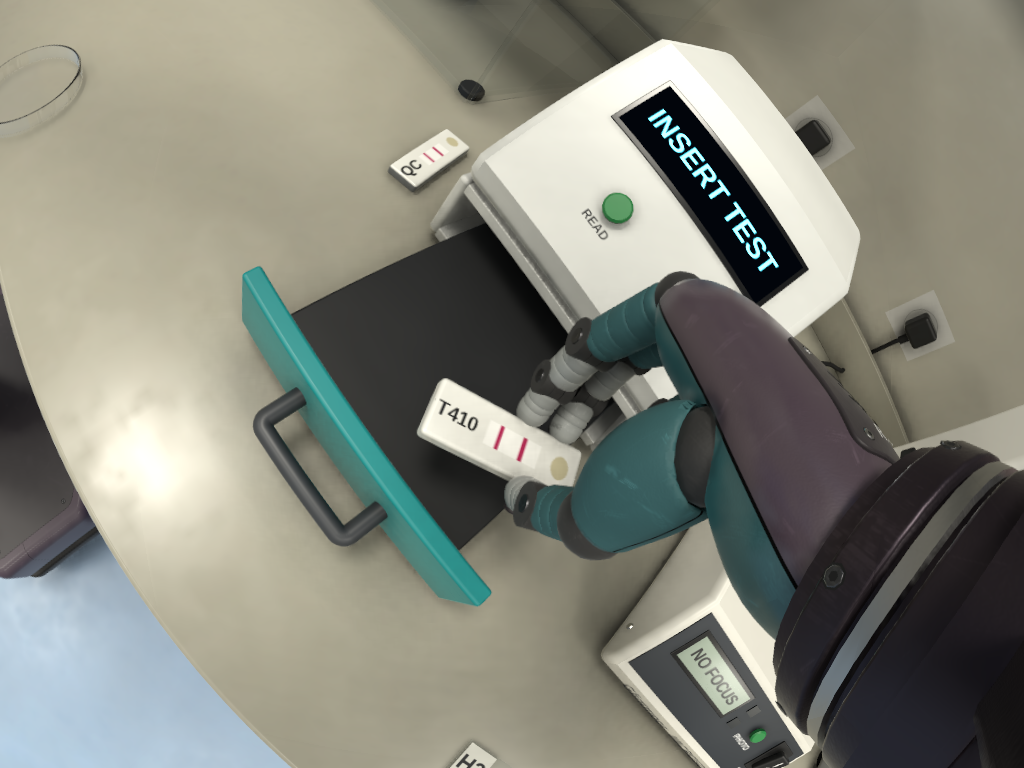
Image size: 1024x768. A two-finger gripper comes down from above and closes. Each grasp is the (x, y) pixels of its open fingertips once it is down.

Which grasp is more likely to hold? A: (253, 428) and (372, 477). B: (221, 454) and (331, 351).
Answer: B

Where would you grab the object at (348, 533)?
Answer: [[268, 504], [372, 430]]

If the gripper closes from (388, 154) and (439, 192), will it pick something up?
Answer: Yes

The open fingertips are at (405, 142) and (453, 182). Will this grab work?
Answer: Yes

